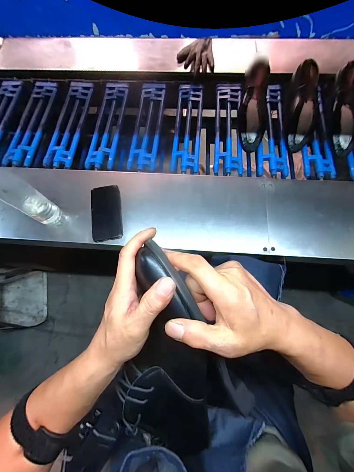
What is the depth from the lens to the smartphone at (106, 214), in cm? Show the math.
Edge pixels: (103, 186), (107, 241)
Actual size across the view: about 15.1 cm
Apparent size = sqrt((107 - 103)^2 + (241 - 186)^2) = 55 px
Focal length: about 210 px
Distance from the camera = focal length * actual size / apparent size = 210 * 15.1 / 55 = 57.7 cm
